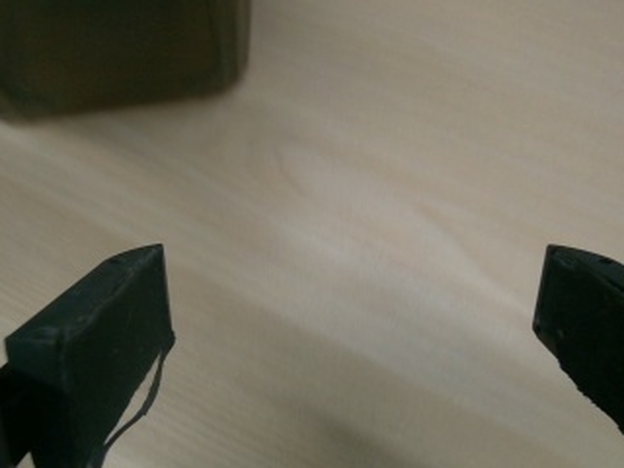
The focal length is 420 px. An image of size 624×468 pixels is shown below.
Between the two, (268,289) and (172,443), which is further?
(268,289)

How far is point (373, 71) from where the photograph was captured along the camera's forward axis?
0.766 ft

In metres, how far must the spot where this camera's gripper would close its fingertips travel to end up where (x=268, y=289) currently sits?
0.064

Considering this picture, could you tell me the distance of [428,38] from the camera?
25.1 cm

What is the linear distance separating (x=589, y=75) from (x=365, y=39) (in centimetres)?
13.5

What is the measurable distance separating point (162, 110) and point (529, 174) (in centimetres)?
18.3

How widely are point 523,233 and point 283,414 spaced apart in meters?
0.131

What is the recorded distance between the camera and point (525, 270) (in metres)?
0.182

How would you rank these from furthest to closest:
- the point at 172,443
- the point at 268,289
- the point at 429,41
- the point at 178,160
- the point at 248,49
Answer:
1. the point at 429,41
2. the point at 248,49
3. the point at 178,160
4. the point at 268,289
5. the point at 172,443

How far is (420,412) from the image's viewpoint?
0.152m

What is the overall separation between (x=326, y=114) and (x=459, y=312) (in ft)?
0.379

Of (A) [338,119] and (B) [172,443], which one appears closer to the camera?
(B) [172,443]

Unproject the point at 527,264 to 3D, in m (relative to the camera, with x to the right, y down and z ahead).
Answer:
(0.094, 0.013, 0.184)

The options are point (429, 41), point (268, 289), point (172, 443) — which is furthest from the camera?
point (429, 41)

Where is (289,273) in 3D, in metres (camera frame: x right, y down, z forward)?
(-0.009, 0.016, 0.173)

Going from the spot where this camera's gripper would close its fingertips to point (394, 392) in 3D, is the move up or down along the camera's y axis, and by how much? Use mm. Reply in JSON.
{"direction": "down", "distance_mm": 50}

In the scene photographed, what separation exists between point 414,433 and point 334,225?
3.42 inches

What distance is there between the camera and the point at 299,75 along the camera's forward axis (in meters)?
0.227

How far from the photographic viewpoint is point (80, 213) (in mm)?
178

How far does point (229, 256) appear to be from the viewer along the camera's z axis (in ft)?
0.571

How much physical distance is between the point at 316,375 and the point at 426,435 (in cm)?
4.4

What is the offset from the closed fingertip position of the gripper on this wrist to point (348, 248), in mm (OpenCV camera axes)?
(6, -2, 68)

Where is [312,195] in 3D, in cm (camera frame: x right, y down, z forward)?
(0.1, -1.7, 19.1)

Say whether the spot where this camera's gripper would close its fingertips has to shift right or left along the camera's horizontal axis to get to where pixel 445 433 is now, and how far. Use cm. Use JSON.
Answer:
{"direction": "right", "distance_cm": 3.8}

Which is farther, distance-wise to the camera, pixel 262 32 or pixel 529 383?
pixel 262 32

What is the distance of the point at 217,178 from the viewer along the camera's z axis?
0.629ft

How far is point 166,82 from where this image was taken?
0.201m
